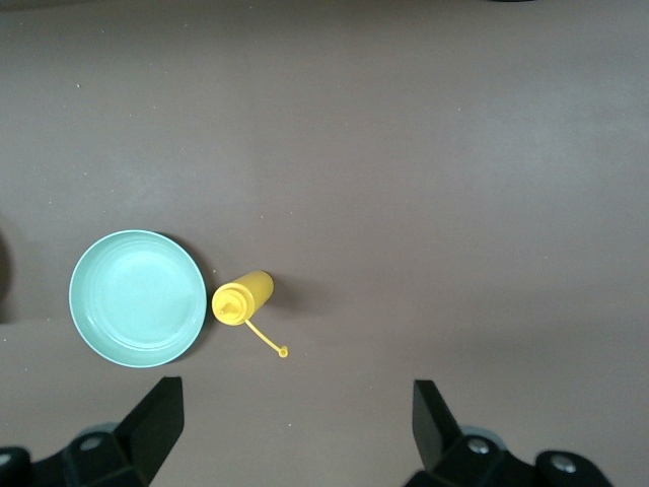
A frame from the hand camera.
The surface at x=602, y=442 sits 57.3 cm from the camera.
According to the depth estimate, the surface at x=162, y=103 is 55.9 cm from the camera.
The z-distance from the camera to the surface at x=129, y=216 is 57.1 cm.
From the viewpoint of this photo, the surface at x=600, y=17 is 53.6 cm away.
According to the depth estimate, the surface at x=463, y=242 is 56.0 cm from the camera.
